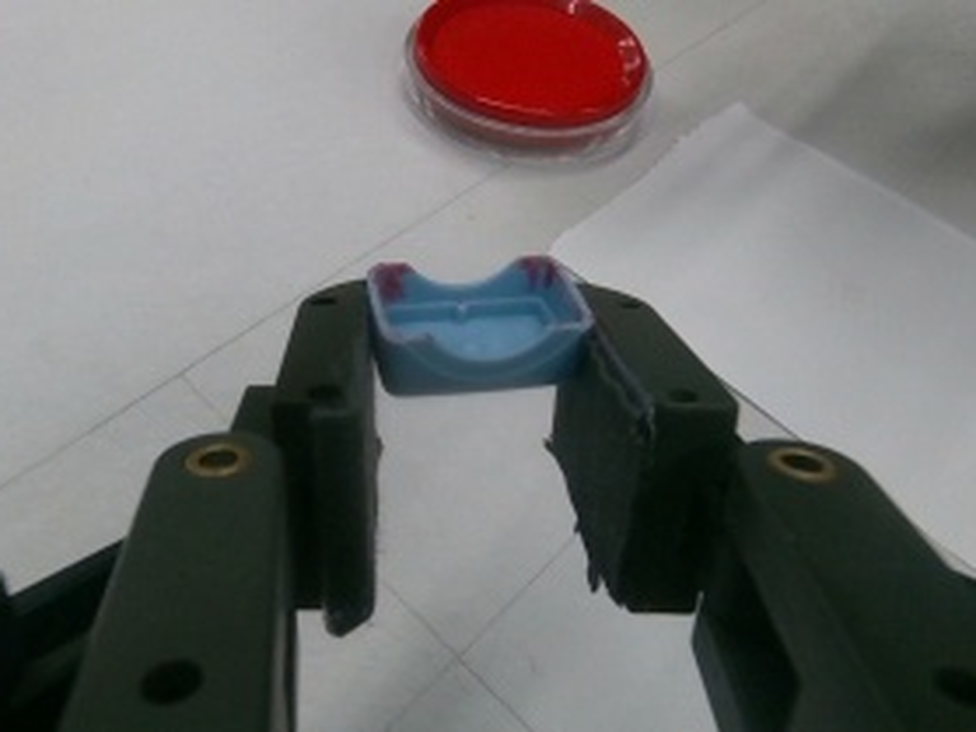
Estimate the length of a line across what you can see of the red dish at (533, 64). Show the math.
Real size: about 7.5 cm
Edge pixels: (411, 75), (648, 75)
Apparent size = 648 - 411 = 237 px
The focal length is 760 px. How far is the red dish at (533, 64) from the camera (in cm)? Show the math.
Depth = focal length * real size / apparent size = 760 * 7.5 / 237 = 24.1 cm
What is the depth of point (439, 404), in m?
0.18
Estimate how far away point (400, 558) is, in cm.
15.7
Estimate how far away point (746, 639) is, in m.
0.07
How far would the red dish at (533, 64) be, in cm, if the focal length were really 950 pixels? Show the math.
Depth = focal length * real size / apparent size = 950 * 7.5 / 237 = 30.1 cm
